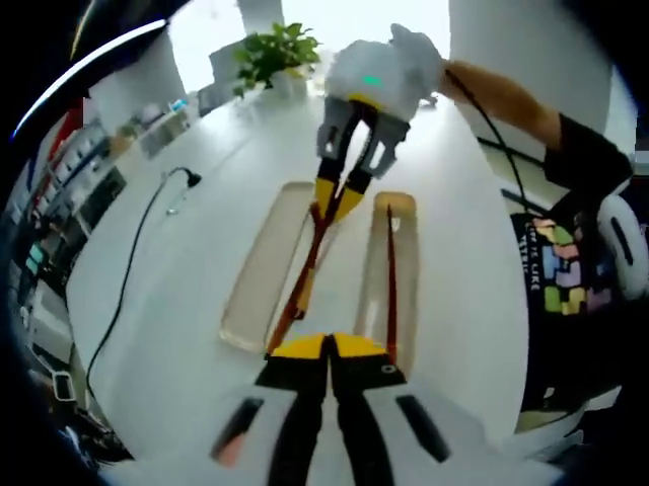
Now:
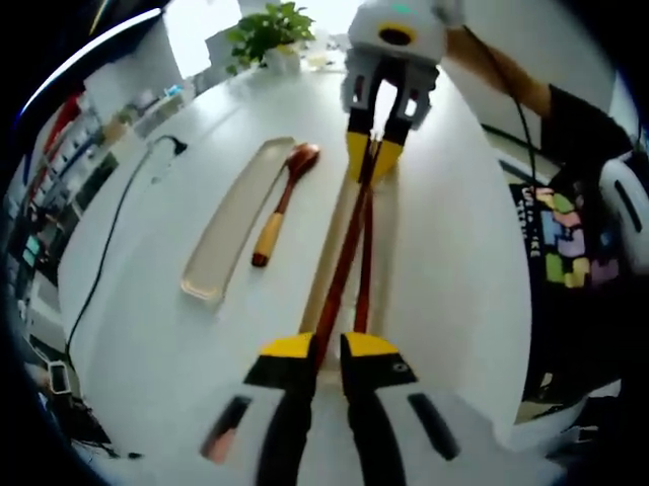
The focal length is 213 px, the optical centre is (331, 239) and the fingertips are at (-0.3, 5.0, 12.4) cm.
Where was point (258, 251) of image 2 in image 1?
[295, 305]
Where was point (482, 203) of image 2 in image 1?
[486, 238]
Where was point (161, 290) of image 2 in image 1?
[196, 335]
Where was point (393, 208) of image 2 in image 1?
[414, 244]
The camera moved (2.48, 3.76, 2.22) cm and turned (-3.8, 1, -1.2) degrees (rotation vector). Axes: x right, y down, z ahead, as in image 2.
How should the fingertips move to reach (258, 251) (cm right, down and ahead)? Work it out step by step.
In image 1: (295, 305)
Lens distortion: too large to triangulate
Depth ≈ 17.7 cm
Right of the camera ≈ -6.3 cm
Down from the camera ≈ 1.1 cm
From the fingertips = (right, down, depth) - fingertips = (-6.3, 1.1, 17.7) - (-0.3, 5.0, 12.4) = (-6.0, -3.9, 5.3) cm
Would the fingertips close on that exact spot? no
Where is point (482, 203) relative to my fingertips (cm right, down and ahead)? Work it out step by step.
In image 1: (486, 238)
Lens distortion: too large to triangulate
Depth ≈ 18.8 cm
Right of the camera ≈ 16.6 cm
Down from the camera ≈ -4.0 cm
From the fingertips = (right, down, depth) - fingertips = (16.6, -4.0, 18.8) - (-0.3, 5.0, 12.4) = (16.9, -9.0, 6.4) cm
Would the fingertips close on that exact spot? no
